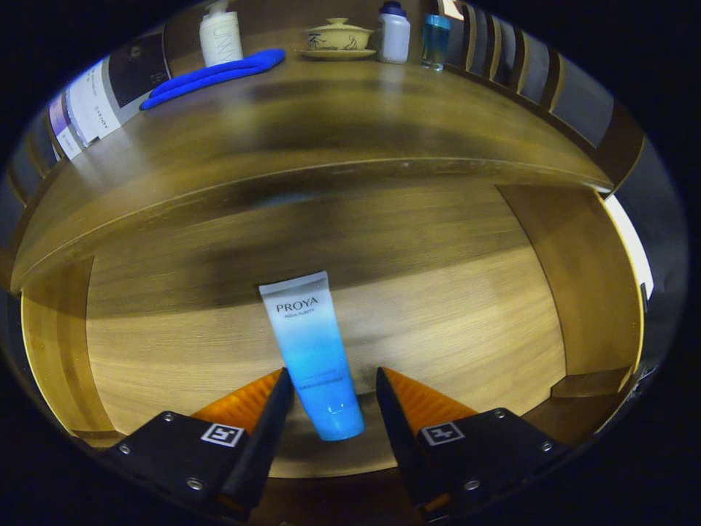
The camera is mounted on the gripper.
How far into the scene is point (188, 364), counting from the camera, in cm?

~12.8 cm

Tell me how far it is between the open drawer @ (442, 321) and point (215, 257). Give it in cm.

~17.8 cm

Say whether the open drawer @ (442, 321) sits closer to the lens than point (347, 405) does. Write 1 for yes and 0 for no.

0

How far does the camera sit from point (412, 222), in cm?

~19.0 cm

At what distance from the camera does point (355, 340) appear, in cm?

~14.9 cm

